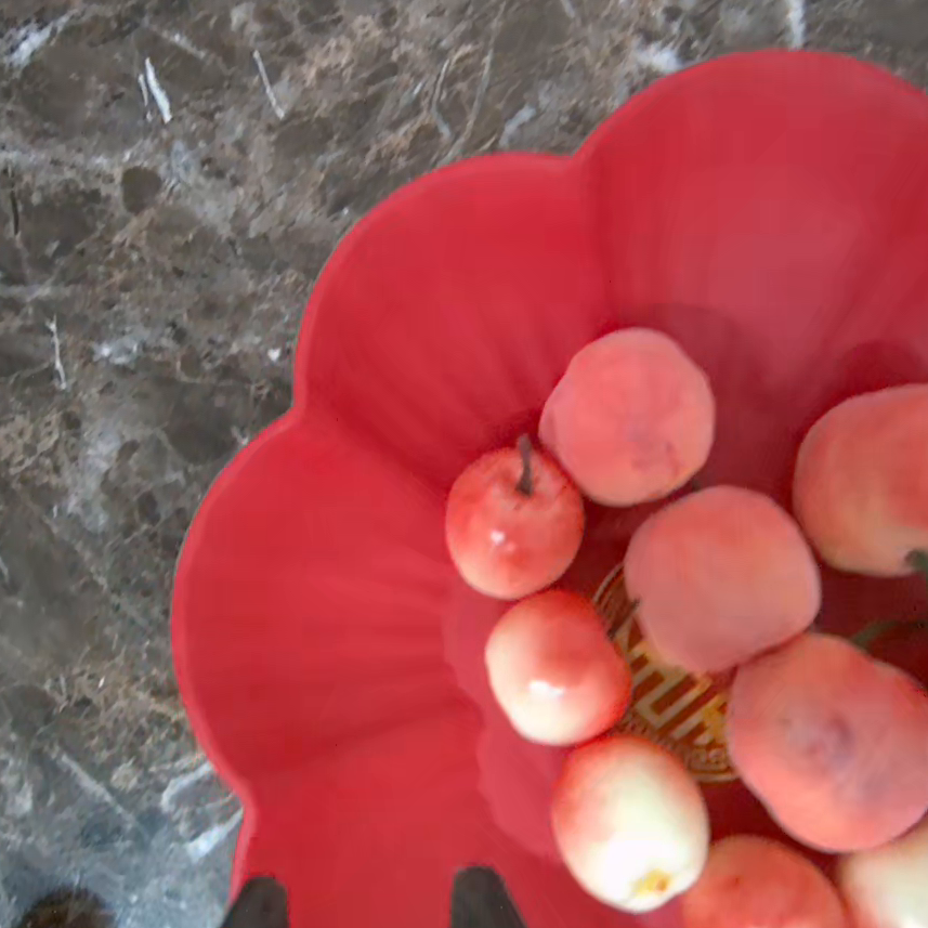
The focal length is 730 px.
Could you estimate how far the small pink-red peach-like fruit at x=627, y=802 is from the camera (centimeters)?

Maybe 16.6 centimeters.

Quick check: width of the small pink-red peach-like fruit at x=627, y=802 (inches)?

Just about 1.3 inches.

